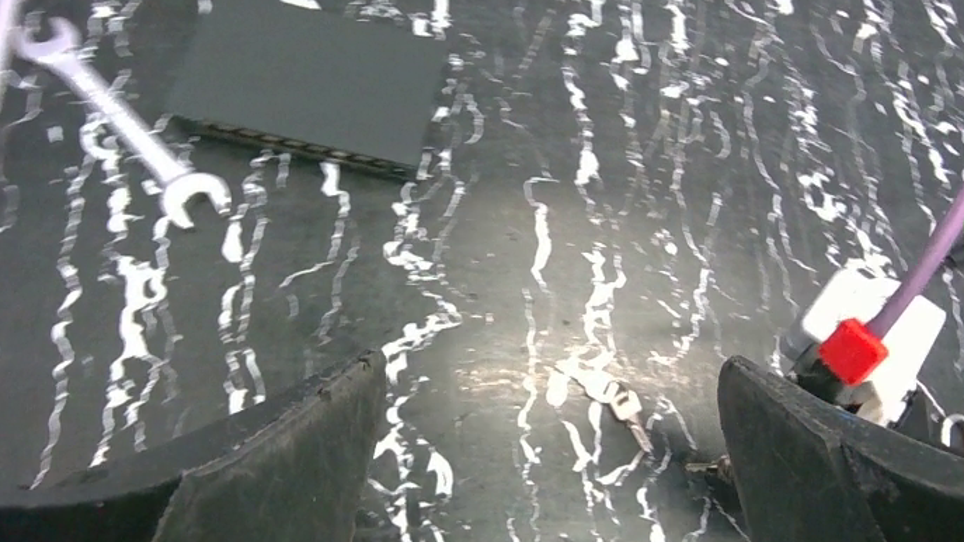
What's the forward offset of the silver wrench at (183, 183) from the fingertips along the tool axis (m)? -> 0.215 m
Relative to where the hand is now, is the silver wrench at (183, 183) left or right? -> Left
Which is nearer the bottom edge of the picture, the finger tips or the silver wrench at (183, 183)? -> The finger tips
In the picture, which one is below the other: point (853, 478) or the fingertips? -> Point (853, 478)
